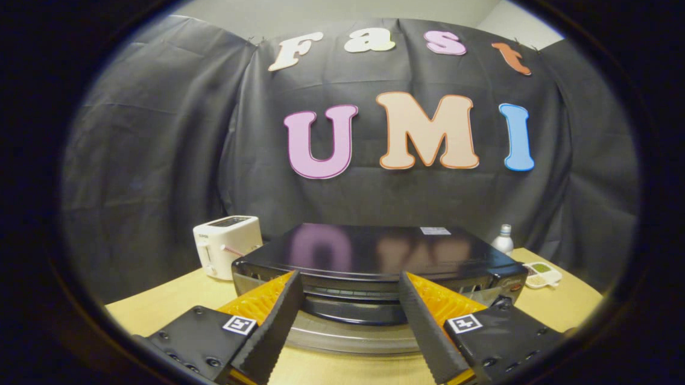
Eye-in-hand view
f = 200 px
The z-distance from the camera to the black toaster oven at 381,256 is 8 in.
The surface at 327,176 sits 28 in from the camera.
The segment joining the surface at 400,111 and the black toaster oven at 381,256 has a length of 23 in.
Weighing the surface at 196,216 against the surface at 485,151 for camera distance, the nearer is the surface at 485,151.
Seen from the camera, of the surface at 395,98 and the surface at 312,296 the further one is the surface at 395,98.
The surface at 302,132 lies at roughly 28 in from the camera.
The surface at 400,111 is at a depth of 24 in.
